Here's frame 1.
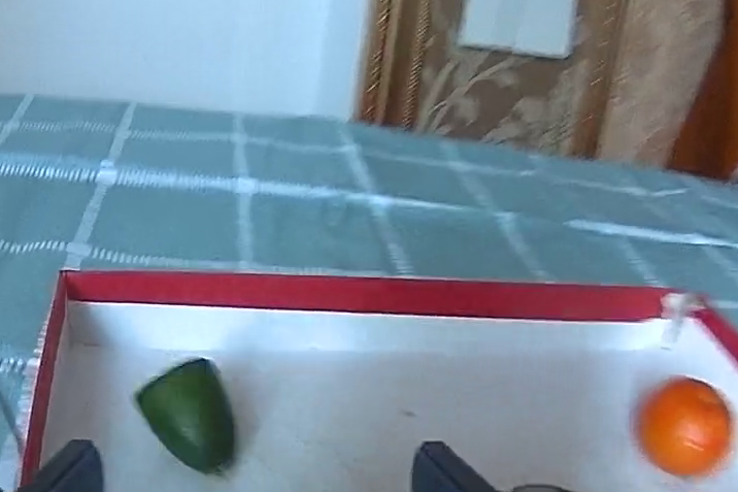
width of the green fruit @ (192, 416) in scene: 2.9 cm
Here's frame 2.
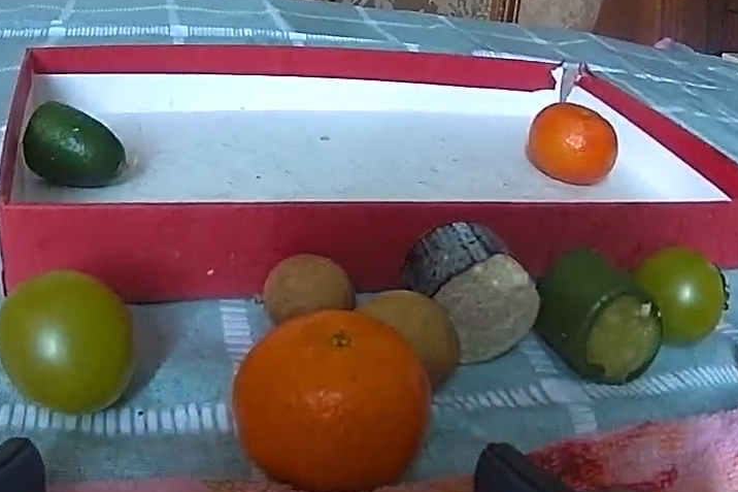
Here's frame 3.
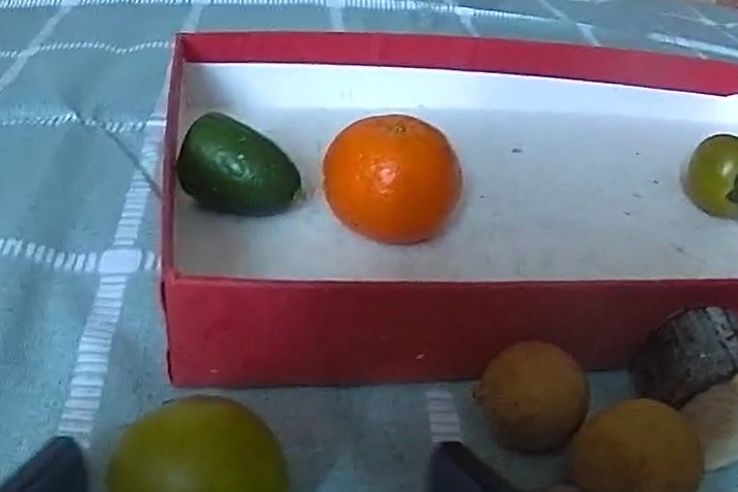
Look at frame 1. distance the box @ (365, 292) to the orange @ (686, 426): 15.3 cm
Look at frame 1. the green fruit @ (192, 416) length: 4.1 cm
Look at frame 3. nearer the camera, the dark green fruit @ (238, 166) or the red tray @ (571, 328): the red tray
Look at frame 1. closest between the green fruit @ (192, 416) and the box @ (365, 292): the green fruit
